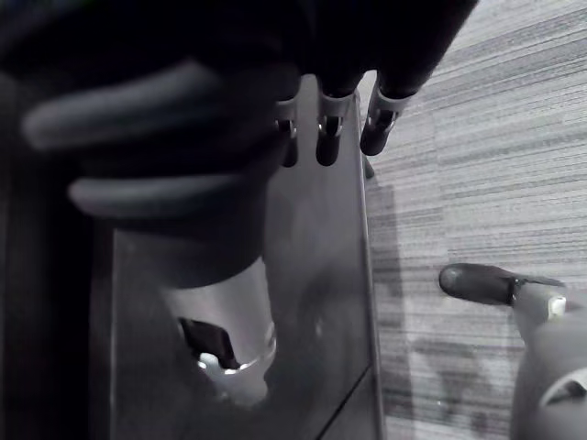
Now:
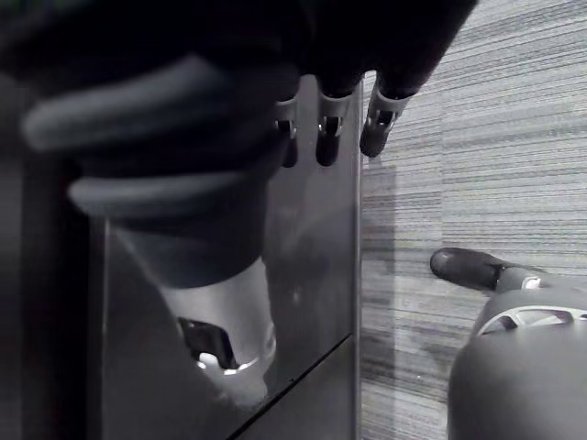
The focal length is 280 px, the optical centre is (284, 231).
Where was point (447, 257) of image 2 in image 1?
[456, 273]
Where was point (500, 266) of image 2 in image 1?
[512, 279]
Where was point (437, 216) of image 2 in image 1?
[441, 232]
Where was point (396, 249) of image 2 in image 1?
[402, 269]
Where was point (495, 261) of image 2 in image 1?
[506, 274]
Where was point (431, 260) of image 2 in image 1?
[440, 278]
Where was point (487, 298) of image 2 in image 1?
[502, 313]
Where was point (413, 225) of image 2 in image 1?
[416, 242]
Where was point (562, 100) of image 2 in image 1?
[551, 111]
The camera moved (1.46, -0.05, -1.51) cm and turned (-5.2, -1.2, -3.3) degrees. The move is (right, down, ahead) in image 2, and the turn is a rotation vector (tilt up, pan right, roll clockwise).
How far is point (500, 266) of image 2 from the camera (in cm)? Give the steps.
Match in image 1: (512, 279)
Lens distortion: small
Without the rotation = (512, 279) rotated by (5.2, 1.2, 3.3) degrees = (516, 267)
Shift in x = 516 − 500 = 16 px
Pixels from centre = 516 − 284 = 232 px
Depth = (focal length × move right − pixels from centre × move ahead) / shift = (280 × 1.46 − 232 × (-1.51)) / 16 = (408.8 − (-350.32)) / 16 = 759.12 / 16 = 47.4 cm
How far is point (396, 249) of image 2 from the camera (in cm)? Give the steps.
Match in image 1: (402, 269)
Lens distortion: small
Without the rotation = (402, 269) rotated by (5.2, 1.2, 3.3) degrees = (406, 250)
Shift in x = 406 − 396 = 10 px
Pixels from centre = 406 − 284 = 122 px
Depth = (focal length × move right − pixels from centre × move ahead) / shift = (280 × 1.46 − 122 × (-1.51)) / 10 = (408.8 − (-184.22)) / 10 = 593.02 / 10 = 59.3 cm
